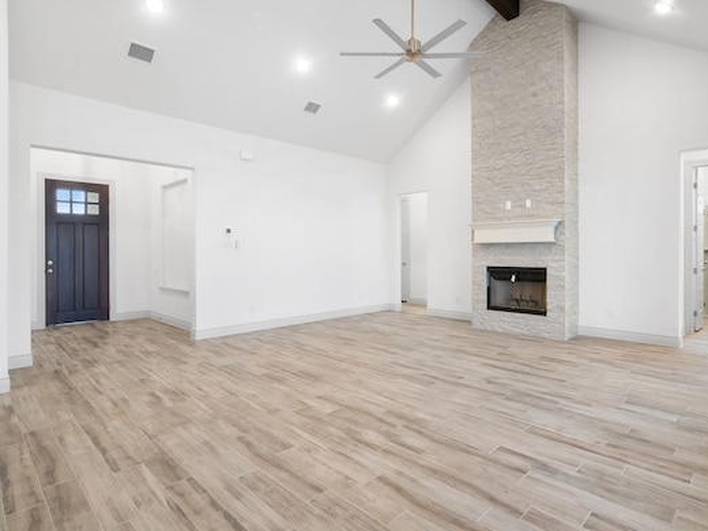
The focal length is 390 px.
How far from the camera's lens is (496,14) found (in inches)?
234

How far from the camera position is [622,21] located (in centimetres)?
481

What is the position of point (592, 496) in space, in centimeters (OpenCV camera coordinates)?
(121, 116, 193)

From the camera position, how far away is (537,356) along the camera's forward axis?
15.0 ft

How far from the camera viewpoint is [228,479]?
2177 mm

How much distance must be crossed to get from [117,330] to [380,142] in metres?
5.75

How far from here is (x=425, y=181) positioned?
25.6ft

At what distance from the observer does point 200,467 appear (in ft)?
7.58

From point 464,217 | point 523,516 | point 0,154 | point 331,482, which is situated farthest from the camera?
point 464,217

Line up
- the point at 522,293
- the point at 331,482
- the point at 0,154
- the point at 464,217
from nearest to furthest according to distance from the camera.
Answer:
the point at 331,482, the point at 0,154, the point at 522,293, the point at 464,217

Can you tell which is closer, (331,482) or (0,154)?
(331,482)

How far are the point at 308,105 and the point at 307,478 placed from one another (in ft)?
18.0

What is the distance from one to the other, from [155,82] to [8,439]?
4108 mm

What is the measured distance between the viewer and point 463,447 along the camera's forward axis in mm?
2455

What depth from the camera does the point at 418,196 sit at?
9747 mm

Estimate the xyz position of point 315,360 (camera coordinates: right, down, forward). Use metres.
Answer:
(-0.45, 1.11, 4.61)

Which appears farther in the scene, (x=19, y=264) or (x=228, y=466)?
(x=19, y=264)

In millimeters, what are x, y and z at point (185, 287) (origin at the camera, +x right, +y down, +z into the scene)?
(-2775, 374, 6621)

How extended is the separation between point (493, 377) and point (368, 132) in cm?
519

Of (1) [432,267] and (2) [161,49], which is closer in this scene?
(2) [161,49]

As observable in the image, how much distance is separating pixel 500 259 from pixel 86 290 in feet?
23.7

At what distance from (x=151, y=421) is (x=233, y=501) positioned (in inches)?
53.1

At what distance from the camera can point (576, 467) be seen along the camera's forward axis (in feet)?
7.20
